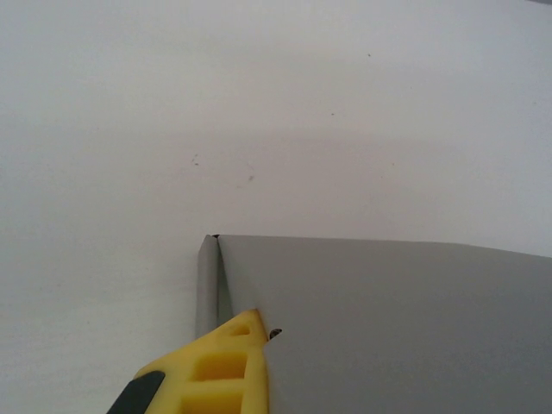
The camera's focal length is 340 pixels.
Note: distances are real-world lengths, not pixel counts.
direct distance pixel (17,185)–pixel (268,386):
18.8 cm
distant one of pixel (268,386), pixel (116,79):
pixel (116,79)
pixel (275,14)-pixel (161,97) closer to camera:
pixel (161,97)
